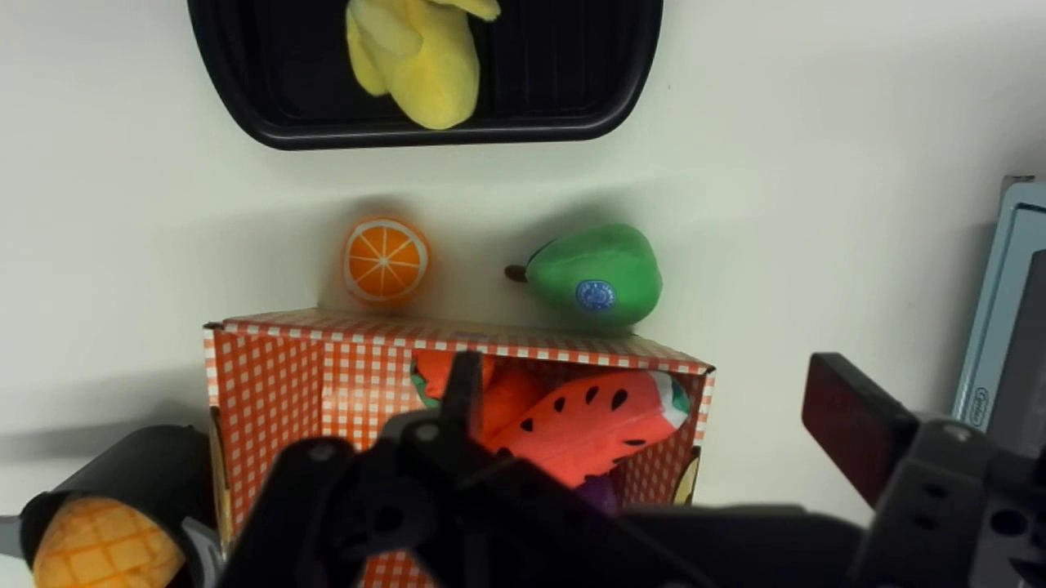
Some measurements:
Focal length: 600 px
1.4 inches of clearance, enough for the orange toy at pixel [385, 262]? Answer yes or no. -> no
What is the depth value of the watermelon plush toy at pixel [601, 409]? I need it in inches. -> 12
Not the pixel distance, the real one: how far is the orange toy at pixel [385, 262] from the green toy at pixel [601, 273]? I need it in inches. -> 5
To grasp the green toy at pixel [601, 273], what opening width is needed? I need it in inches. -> 3
